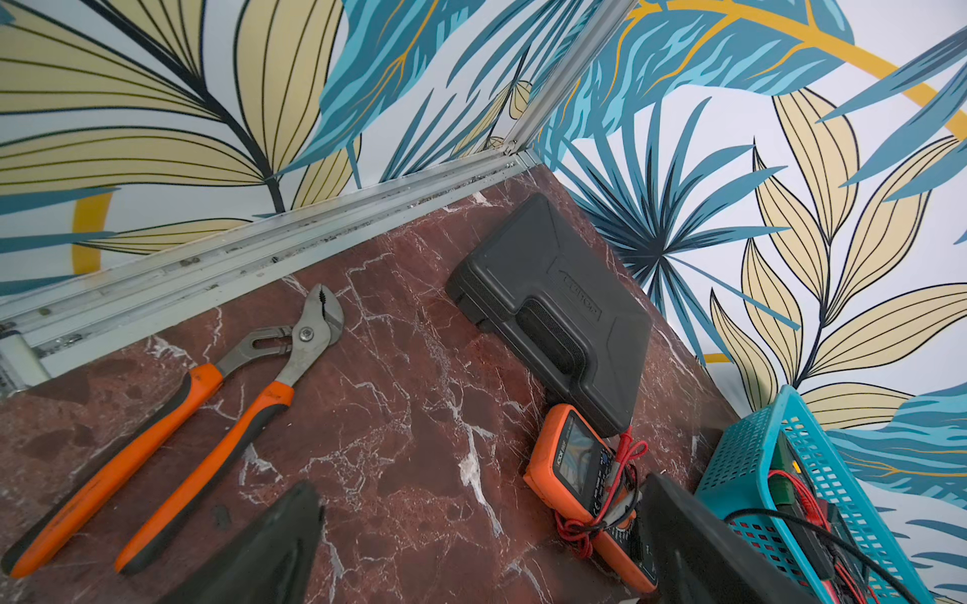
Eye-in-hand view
- Which way must the camera pan, left or right, for the teal basket at x=733, y=487 to leave the frame without ever passing the middle?
- left
- If this photo were rotated 180 degrees, which side would the teal basket at x=733, y=487 be on, left or right?
- left
